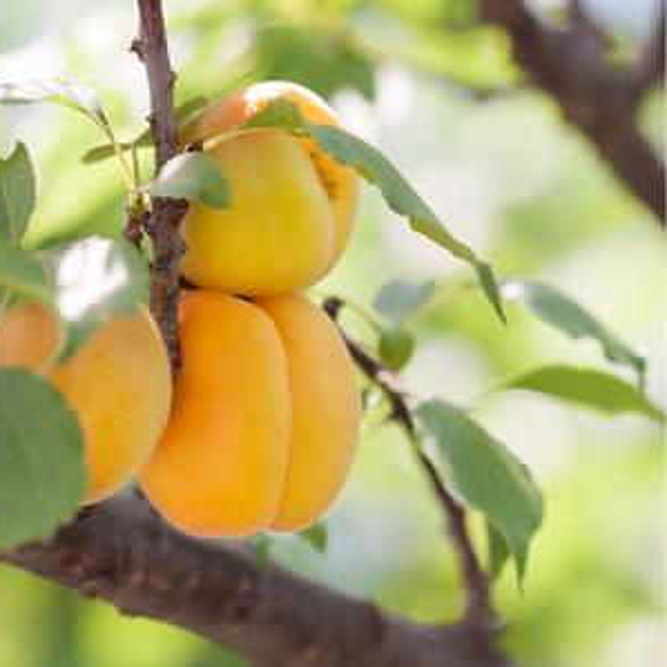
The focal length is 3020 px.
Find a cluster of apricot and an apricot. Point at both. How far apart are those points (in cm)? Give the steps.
Cluster of apricot: at (230, 346), depth ~ 57.7 cm
Apricot: at (255, 418), depth ~ 57.4 cm
Difference across the image ~ 1.4 cm
Depth difference = 57.7 - 57.4 = 0.3 cm
Straight-line distance = sqrt(difference across the image**2 + depth difference**2) = sqrt(1.4**2 + 0.3**2) = 1.4 cm
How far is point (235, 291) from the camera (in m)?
0.591
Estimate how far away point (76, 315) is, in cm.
50.1
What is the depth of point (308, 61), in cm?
89.9
